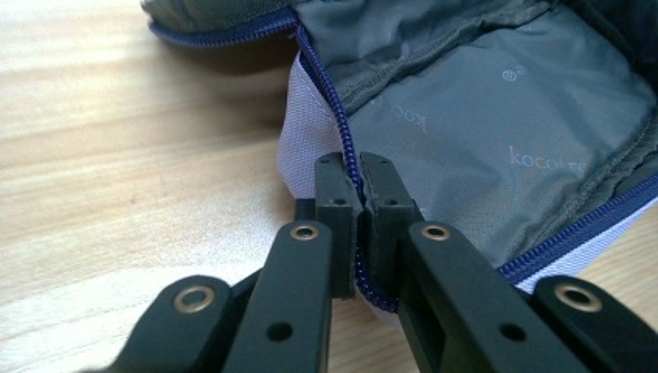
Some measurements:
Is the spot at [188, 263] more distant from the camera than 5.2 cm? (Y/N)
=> Y
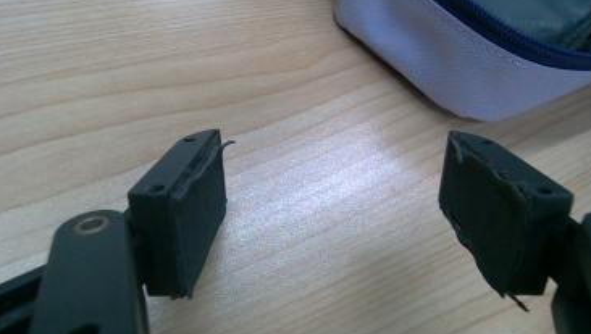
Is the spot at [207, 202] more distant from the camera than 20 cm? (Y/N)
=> N
